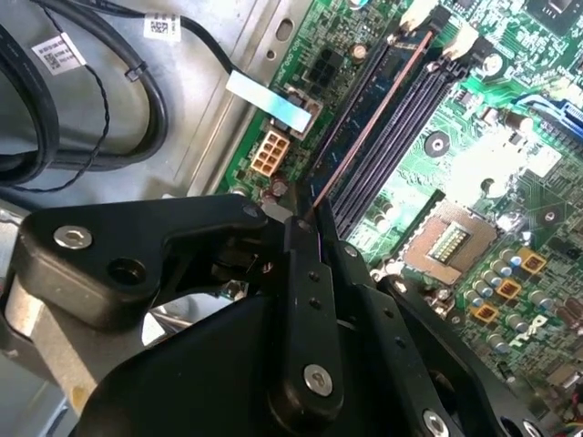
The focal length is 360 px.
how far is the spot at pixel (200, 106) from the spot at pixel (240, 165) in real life 34 mm
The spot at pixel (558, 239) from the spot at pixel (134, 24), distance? 232 mm
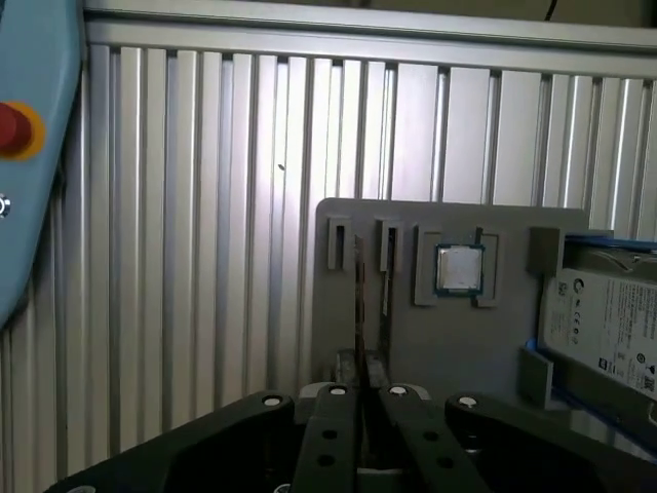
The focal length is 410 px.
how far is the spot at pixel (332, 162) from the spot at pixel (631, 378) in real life 226 mm
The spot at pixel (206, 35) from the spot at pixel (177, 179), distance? 104 mm
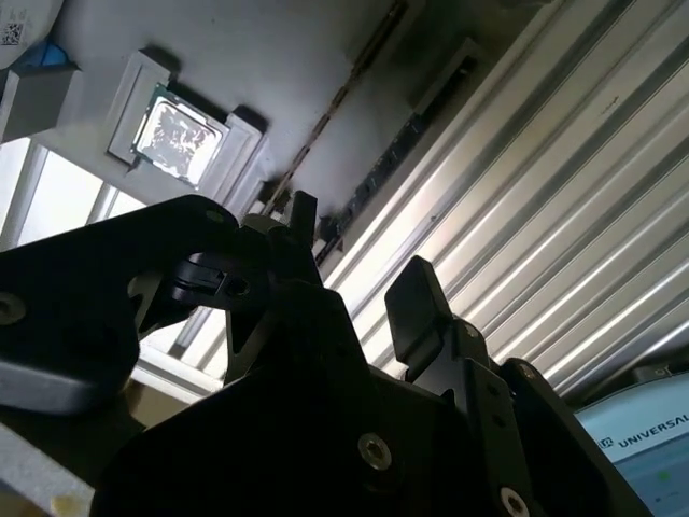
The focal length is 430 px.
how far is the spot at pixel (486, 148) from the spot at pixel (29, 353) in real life 211 mm
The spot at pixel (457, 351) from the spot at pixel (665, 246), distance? 213 mm
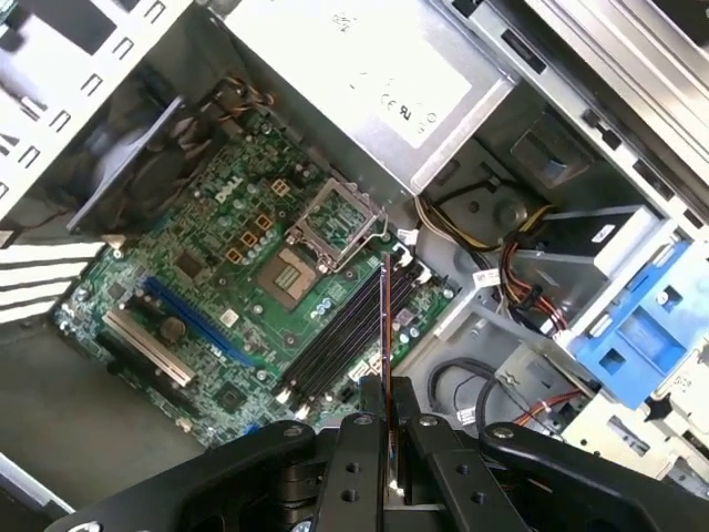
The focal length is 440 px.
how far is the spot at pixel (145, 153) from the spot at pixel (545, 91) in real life 206 mm
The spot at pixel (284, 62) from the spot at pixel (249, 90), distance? 90 mm
